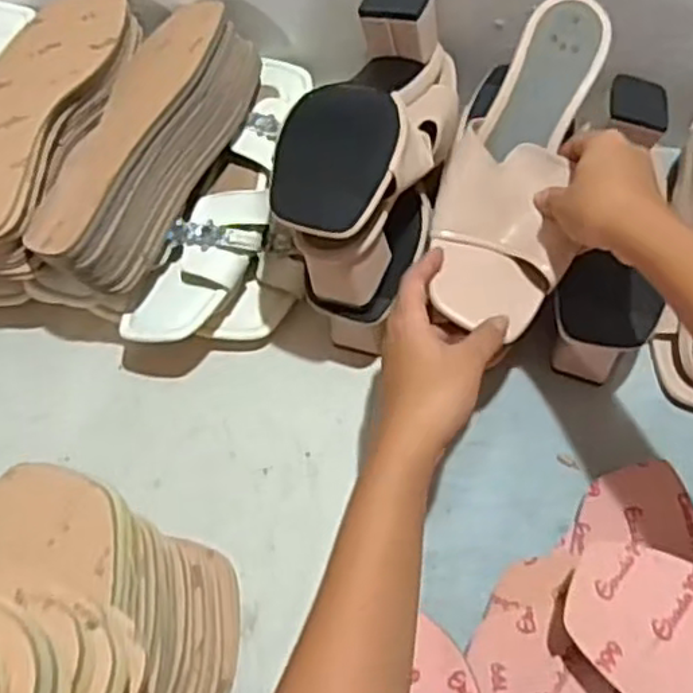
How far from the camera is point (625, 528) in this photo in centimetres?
54.2

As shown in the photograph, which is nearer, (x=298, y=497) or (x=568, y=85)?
(x=568, y=85)

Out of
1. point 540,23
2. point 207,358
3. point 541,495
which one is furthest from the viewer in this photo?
point 207,358

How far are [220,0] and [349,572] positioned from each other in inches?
18.43

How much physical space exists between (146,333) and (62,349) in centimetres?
10.8

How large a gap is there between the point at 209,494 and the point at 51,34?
38.8cm

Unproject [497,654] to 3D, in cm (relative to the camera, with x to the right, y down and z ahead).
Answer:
(9.7, 19.4, 52.4)

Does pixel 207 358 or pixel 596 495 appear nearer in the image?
pixel 596 495

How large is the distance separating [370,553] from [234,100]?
390mm

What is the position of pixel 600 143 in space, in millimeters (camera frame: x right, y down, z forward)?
(157, -125, 482)

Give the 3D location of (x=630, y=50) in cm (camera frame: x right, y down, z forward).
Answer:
(22.7, -23.6, 61.9)

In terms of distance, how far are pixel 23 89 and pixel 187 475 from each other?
12.49 inches

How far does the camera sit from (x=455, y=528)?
58.6 cm

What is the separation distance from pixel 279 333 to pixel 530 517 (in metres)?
0.238

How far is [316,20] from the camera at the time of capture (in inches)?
25.89

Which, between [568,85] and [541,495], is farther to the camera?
[541,495]

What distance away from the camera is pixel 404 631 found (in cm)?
41.3

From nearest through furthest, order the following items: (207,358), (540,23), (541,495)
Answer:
(540,23), (541,495), (207,358)

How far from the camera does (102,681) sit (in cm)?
31.7

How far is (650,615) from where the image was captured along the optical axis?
0.459 m

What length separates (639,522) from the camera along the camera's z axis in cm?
53.7

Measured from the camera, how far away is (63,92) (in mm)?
607

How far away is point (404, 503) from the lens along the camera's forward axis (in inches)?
16.78
